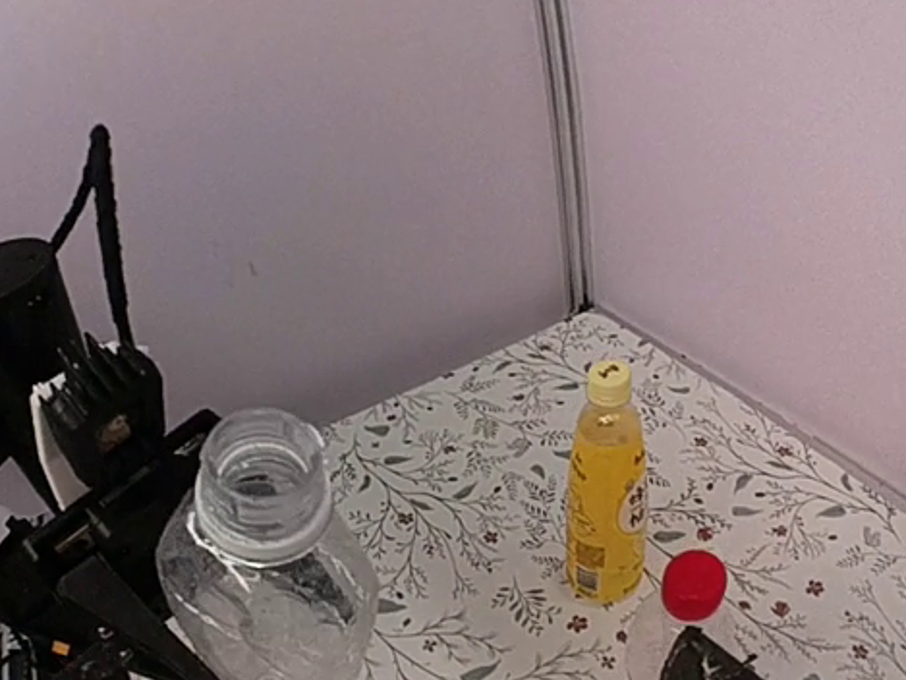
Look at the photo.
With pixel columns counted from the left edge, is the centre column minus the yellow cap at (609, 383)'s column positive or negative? negative
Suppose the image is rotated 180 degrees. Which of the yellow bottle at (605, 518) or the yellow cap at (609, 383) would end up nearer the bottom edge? the yellow cap
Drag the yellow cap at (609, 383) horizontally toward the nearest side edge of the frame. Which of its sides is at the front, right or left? right
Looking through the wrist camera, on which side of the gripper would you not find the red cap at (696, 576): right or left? left
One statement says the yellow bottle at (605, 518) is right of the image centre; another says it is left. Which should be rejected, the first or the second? the second
